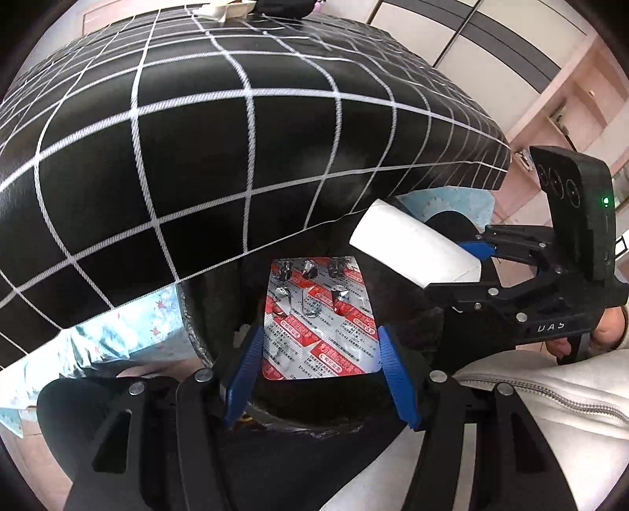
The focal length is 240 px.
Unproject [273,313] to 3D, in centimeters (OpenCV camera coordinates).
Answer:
(-2.6, 2.4, 12.9)

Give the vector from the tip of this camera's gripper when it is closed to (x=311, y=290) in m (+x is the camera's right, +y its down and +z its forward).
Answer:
(-0.005, -0.022, 0.011)

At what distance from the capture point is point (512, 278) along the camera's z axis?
1.307 metres

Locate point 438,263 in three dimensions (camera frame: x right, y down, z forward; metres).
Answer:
(0.080, -0.004, 0.152)

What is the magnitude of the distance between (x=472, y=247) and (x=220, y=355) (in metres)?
0.200

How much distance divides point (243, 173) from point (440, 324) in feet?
0.686

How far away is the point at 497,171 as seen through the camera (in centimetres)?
34.9

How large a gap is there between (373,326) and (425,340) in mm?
121

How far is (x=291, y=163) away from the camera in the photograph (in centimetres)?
11.4

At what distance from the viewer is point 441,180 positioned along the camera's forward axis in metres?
0.273

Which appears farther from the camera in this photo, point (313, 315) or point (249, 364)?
point (313, 315)

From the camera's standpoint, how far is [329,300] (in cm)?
13.6

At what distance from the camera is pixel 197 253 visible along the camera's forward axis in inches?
4.87

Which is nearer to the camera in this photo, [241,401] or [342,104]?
[241,401]

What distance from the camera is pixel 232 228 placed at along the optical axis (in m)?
0.127

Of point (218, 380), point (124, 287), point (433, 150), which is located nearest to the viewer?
point (218, 380)

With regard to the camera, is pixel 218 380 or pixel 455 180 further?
pixel 455 180

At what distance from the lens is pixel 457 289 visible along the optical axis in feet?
0.457

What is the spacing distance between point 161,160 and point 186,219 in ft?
0.112

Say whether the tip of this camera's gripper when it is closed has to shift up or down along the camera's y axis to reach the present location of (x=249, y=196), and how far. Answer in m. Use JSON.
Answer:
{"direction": "up", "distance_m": 0.072}

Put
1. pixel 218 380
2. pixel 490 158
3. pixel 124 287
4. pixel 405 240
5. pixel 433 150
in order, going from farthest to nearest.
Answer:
1. pixel 490 158
2. pixel 433 150
3. pixel 405 240
4. pixel 124 287
5. pixel 218 380

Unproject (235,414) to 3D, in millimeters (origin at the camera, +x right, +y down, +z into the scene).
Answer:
(-29, 50, 68)

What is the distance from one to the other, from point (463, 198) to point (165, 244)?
0.827 meters

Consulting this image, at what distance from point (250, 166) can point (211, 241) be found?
1.92 inches

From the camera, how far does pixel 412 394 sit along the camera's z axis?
2.79 inches

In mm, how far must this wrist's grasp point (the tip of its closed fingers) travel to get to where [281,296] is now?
31

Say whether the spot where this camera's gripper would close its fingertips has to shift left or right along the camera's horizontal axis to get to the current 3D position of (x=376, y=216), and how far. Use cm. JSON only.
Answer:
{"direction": "right", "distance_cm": 3.9}
